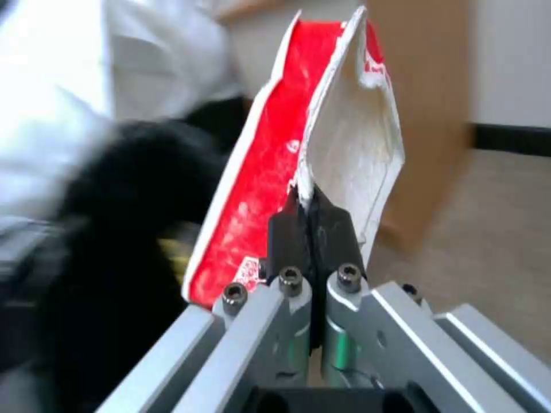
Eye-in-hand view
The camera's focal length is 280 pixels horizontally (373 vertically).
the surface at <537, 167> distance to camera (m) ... 0.589
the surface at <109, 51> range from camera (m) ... 0.471
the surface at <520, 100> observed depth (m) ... 0.587
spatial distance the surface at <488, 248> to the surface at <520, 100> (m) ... 0.263
